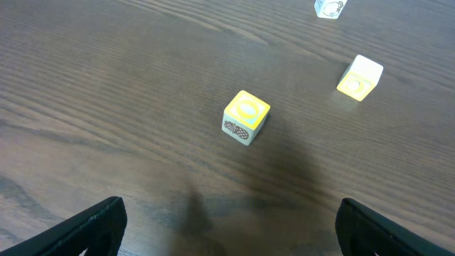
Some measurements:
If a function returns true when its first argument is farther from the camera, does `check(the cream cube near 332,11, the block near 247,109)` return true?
yes
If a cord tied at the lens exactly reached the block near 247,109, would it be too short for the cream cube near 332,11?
yes
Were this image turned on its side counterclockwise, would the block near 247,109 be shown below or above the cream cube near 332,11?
below
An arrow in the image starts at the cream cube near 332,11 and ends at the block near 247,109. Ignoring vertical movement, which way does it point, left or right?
left
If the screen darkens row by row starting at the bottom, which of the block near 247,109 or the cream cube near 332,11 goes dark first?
the block
